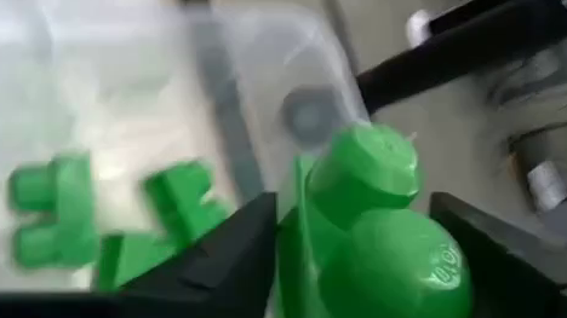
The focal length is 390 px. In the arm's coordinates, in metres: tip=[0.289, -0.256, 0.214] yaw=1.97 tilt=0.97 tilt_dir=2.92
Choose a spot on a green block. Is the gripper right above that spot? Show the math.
Green block: at (367, 230)
Going straight down, the gripper lands at: (345, 215)
Gap right in the image ~ -0.018 m, after correcting for the viewing angle (in raw pixels, the point is right of the landing spot)
Gap up in the image ~ -0.010 m
Image right, in the arm's axes = (cos(yaw), sin(yaw)) = (cos(1.97), sin(1.97)) = (-0.389, 0.921)
Image up, in the arm's axes = (-sin(yaw), cos(yaw)) = (-0.921, -0.389)
Move = gap right * image right + gap up * image up = -0.018 * (-0.389, 0.921) + (-0.010) * (-0.921, -0.389) = (0.016, -0.013) m
Goal = tip + move = (0.289, -0.256) + (0.016, -0.013) = (0.305, -0.269) m
Distance to move = sqrt(0.016**2 + (-0.013)**2) = 0.021 m
Lined up (within 0.02 m)? 0.021 >= 0.02, so no
